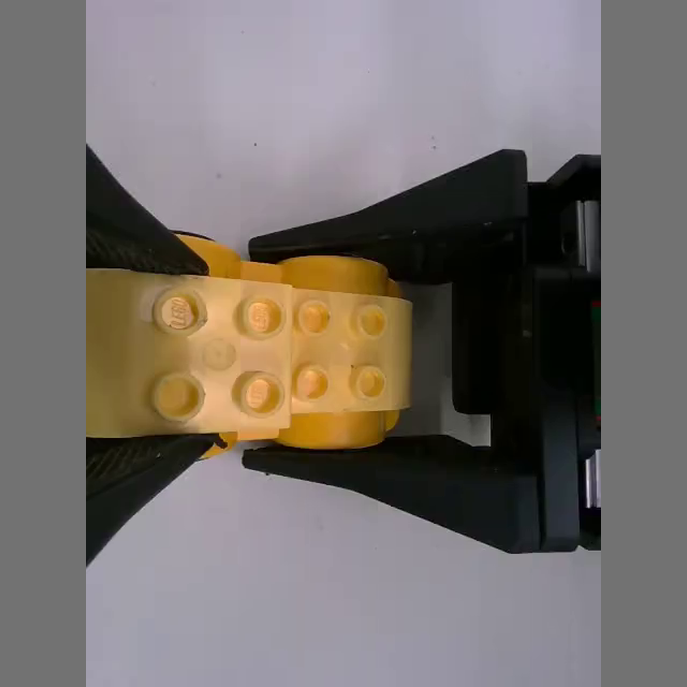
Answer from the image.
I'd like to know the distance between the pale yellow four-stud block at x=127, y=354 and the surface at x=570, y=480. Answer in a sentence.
In the real scene, the pale yellow four-stud block at x=127, y=354 and the surface at x=570, y=480 are separated by 4 inches, point to point.
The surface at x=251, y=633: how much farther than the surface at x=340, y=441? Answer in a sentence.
The surface at x=251, y=633 sits deeper in the scene than the surface at x=340, y=441, by 1 inch.
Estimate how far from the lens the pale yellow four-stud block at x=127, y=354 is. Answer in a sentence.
The estimated depth of the pale yellow four-stud block at x=127, y=354 from the camera is 3 inches.
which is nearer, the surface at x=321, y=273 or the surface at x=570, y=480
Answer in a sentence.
Comparing the surface at x=321, y=273 and the surface at x=570, y=480, the smaller distance from the camera belongs to the surface at x=570, y=480.
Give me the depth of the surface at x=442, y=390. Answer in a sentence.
Measured from the camera, the surface at x=442, y=390 is 7 inches away.
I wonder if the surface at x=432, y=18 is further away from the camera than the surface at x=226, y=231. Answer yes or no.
yes
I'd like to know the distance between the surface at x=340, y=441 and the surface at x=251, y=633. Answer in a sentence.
A straight line from the surface at x=340, y=441 to the surface at x=251, y=633 would be 3 inches long.
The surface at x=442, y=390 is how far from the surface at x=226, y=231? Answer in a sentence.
The surface at x=226, y=231 and the surface at x=442, y=390 are 4 inches apart.
